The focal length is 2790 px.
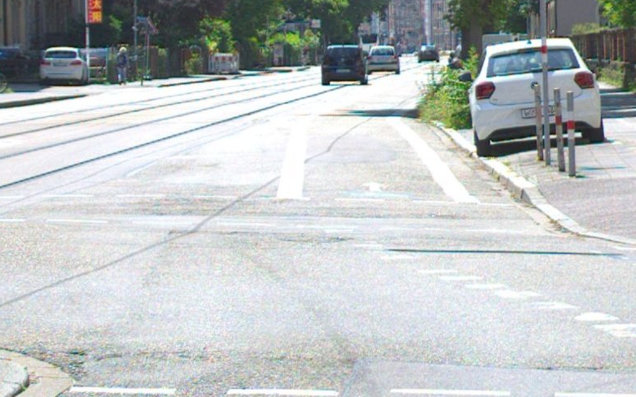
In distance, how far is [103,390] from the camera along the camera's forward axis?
12140 mm

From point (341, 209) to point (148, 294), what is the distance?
8.76 m

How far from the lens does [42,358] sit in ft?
43.4

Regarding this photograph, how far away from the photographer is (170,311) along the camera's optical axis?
15.7m

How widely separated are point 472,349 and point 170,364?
169 centimetres

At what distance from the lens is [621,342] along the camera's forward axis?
45.8ft

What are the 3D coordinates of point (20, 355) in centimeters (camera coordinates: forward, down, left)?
(1322, 73, 139)

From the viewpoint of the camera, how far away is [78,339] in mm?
13979

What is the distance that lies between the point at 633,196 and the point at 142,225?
6172 millimetres

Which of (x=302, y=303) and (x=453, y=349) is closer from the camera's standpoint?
(x=453, y=349)

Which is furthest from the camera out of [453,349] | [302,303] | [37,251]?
[37,251]

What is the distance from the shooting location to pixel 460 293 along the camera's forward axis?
16.8 metres

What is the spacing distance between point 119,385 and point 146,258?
7.16 m

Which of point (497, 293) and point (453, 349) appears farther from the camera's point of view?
point (497, 293)

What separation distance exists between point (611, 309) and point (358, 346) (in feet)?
7.45

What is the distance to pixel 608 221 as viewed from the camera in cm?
2423

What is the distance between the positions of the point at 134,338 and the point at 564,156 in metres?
20.0

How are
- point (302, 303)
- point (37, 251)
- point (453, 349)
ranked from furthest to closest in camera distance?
point (37, 251) > point (302, 303) > point (453, 349)

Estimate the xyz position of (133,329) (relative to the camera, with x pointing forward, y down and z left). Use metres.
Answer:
(14.57, 0.68, 0.96)

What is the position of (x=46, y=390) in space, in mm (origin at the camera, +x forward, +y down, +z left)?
(12091, 820, 1166)

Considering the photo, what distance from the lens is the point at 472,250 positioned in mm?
20846

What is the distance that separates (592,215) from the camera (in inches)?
989
